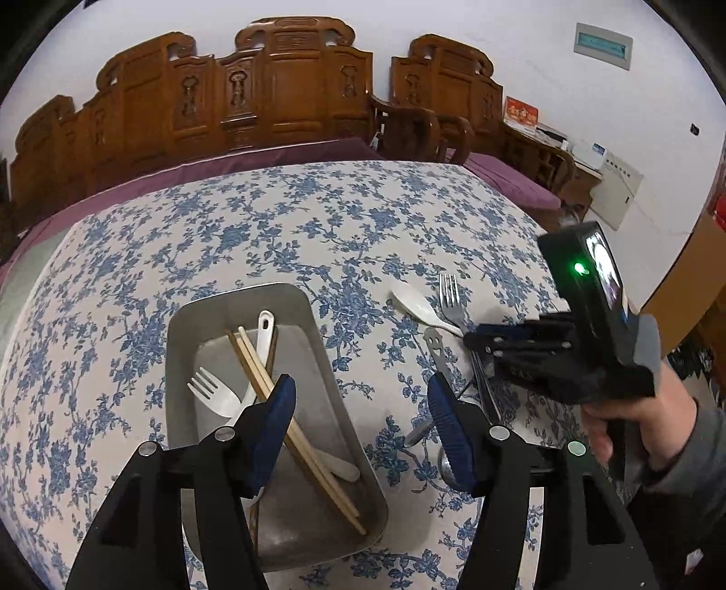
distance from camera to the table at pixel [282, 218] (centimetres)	39.9
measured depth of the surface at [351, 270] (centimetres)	32.9
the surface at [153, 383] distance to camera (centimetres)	20.3
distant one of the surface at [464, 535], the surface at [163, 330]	surface at [163, 330]
